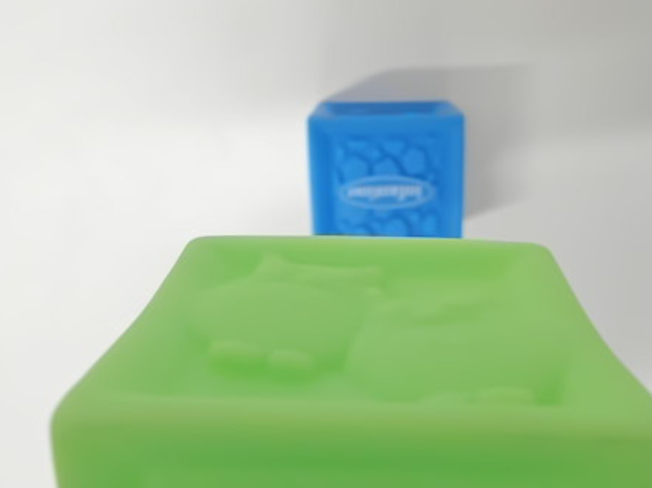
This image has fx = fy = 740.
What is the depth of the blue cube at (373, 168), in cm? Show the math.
Physical size ≈ 5.3 cm
Opposite edges: (310, 168), (462, 168)
Apparent size = 462 - 310 = 152 px
Depth = focal length · physical size / apparent size = 740 · 5.3 / 152 = 25.8 cm
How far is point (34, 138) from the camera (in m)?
0.31
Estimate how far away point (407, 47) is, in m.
0.29
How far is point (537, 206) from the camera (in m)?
0.31
